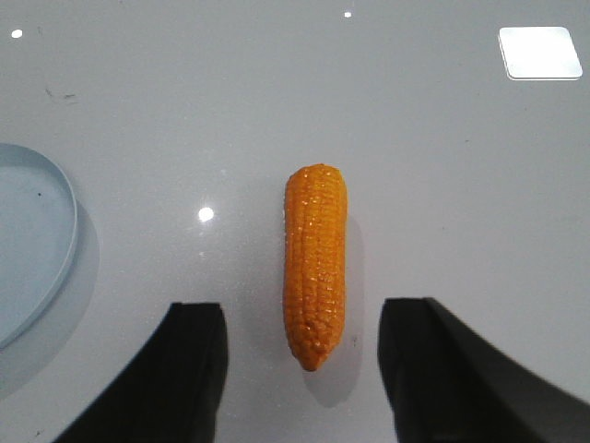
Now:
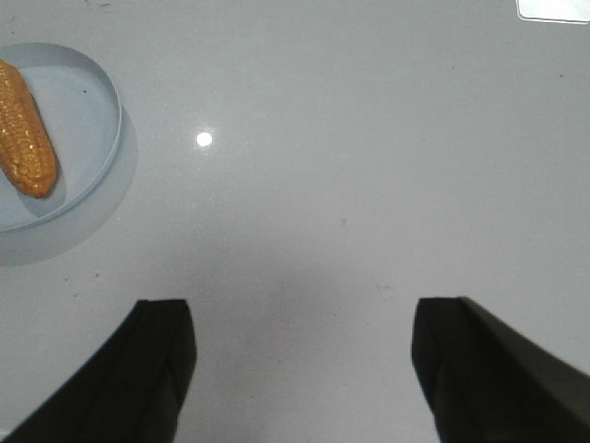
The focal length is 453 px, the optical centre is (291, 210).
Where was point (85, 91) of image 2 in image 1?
[40, 194]
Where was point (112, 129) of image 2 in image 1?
[68, 237]
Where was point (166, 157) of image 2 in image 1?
[132, 267]
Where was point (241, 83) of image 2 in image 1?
[221, 172]
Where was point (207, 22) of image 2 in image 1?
[183, 107]
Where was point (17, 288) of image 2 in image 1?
out of view
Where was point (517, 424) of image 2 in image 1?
on the gripper
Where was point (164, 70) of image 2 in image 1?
[133, 163]
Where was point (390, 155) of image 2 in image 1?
[403, 247]
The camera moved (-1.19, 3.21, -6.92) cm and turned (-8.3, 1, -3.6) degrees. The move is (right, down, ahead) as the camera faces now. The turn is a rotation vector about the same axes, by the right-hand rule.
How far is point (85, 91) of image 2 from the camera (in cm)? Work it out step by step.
In image 1: (40, 194)
Lens distortion: small
With the camera's turn undone = (40, 194) rotated by (8.3, -1, 3.6) degrees = (28, 110)
Shift in x = 28 - 85 = -57 px
Pixels from centre = 28 - 291 = -263 px
Depth = (focal length * move right - pixels from centre * move ahead) / shift = (453 * (-1.19) - (-263) * (-6.92)) / (-57) = (-539.07 - 1819.96) / (-57) = -2359.03 / (-57) = 41.4 cm
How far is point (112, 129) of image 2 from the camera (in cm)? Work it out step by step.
In image 1: (68, 237)
Lens distortion: small
With the camera's turn undone = (68, 237) rotated by (8.3, -1, 3.6) degrees = (58, 157)
Shift in x = 58 - 112 = -54 px
Pixels from centre = 58 - 291 = -233 px
Depth = (focal length * move right - pixels from centre * move ahead) / shift = (453 * (-1.19) - (-233) * (-6.92)) / (-54) = (-539.07 - 1612.36) / (-54) = -2151.43 / (-54) = 39.8 cm
